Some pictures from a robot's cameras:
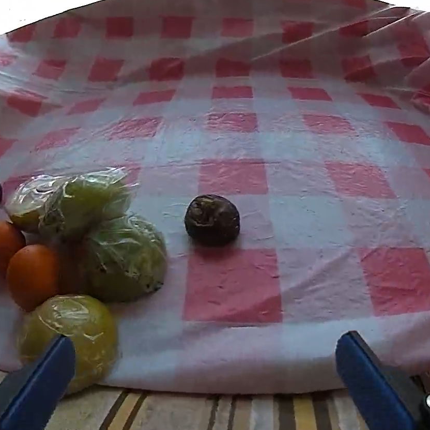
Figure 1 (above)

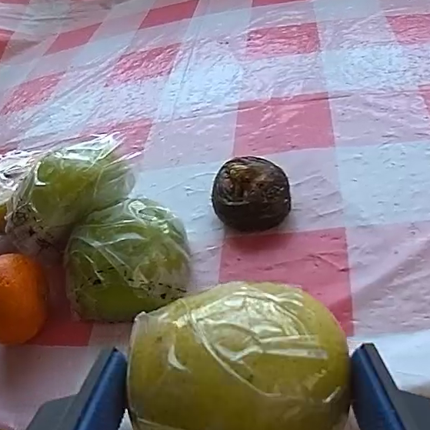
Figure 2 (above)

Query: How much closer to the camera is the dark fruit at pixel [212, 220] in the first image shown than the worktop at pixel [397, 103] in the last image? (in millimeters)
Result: 58 millimeters
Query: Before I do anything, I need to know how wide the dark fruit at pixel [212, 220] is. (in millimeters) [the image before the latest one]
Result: roughly 37 millimeters
